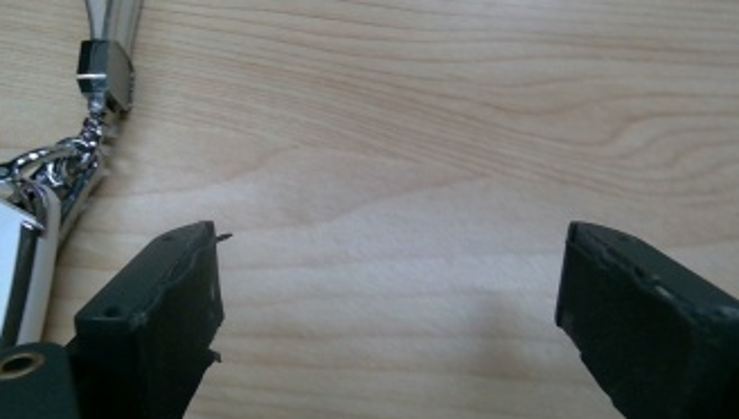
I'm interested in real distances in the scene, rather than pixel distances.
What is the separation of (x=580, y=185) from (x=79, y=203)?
138 millimetres

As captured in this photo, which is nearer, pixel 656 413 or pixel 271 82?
pixel 656 413

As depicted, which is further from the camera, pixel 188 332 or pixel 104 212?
pixel 104 212

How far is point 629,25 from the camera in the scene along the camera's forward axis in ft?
0.507

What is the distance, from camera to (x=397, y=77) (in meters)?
0.148

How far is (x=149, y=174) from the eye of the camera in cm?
13.8

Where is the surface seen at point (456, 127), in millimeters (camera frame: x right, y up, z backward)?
(25, 24, -143)

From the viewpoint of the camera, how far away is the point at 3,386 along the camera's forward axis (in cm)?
5.7

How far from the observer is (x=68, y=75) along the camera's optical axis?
14.9 centimetres

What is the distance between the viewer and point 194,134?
0.142 metres

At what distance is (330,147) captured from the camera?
141 mm

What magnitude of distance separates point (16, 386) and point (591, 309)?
0.290ft

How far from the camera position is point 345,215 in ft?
0.442

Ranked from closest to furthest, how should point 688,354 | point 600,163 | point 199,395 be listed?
point 688,354
point 199,395
point 600,163

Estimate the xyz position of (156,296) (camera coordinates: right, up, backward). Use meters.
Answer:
(-0.031, -0.013, -0.070)

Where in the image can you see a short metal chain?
[55,170]

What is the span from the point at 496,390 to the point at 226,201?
87mm

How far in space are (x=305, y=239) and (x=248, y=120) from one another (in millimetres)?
41
